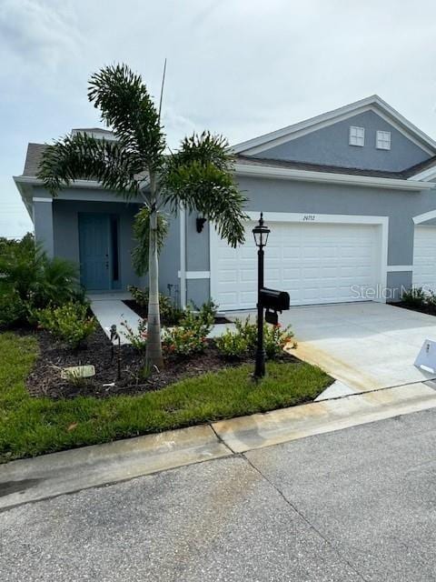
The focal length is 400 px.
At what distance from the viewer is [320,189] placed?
988 centimetres

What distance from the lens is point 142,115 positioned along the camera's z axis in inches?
196

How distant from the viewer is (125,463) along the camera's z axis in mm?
3285

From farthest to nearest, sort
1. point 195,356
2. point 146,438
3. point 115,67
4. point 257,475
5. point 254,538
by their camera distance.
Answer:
point 195,356 → point 115,67 → point 146,438 → point 257,475 → point 254,538

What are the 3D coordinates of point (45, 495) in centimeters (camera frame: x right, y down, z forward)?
(-125, 148, 288)

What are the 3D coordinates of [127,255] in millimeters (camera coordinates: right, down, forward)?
(-2863, -1108, 12570)

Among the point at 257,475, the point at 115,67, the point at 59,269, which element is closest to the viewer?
the point at 257,475

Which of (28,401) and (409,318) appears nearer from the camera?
(28,401)

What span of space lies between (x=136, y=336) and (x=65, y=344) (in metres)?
1.35

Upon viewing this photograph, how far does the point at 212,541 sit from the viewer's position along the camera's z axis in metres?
2.39

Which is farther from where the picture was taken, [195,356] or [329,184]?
[329,184]

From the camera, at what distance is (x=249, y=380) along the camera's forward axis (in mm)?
4910

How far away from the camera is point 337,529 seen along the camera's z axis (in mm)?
2490

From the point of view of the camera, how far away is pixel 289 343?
21.4ft

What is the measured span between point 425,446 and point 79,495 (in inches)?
117

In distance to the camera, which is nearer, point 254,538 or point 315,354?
point 254,538

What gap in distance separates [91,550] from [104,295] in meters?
10.3

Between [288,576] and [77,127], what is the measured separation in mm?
14886

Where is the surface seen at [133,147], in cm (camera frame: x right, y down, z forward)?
(-110, -188, 521)

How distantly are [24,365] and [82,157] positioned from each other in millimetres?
2948

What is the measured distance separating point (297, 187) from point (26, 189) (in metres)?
6.86

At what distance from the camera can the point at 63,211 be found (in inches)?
466

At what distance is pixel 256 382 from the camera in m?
4.85
